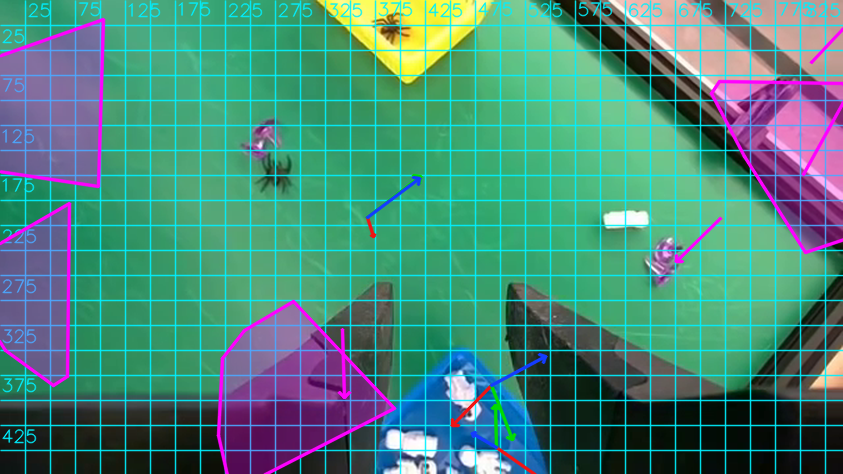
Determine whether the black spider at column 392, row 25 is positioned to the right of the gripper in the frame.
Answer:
No.
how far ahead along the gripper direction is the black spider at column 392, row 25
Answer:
It's 0.309 metres.
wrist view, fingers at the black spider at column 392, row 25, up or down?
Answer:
Should be up.
